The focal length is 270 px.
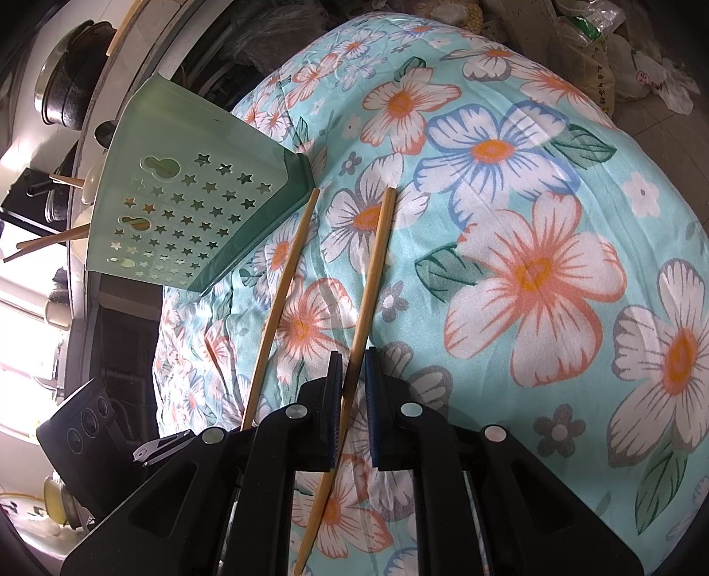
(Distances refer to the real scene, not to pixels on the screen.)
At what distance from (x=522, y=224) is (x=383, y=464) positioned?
0.303 ft

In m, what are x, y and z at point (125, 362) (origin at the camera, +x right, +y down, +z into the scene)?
(-1.137, 0.351, 0.989)

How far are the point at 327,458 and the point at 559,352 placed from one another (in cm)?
7.9

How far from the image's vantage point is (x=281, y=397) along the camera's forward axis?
0.477 feet

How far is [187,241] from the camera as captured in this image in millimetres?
190

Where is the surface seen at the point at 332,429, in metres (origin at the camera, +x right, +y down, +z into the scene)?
(-0.006, 0.042, 0.075)

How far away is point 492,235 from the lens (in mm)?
91

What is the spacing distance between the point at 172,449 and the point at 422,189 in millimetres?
246

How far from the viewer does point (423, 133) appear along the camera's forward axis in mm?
117

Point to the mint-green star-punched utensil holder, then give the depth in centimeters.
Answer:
[186, 212], 16.3 centimeters

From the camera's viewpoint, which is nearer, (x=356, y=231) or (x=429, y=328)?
(x=429, y=328)

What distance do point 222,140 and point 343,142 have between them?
7.8 cm

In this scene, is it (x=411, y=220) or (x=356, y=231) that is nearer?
(x=411, y=220)

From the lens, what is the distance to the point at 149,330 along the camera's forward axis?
114.3cm

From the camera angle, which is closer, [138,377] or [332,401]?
[332,401]

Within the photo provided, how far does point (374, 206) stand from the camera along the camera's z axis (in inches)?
5.21

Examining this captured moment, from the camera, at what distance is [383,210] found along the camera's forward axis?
0.125 meters

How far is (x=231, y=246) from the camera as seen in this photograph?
21.0cm
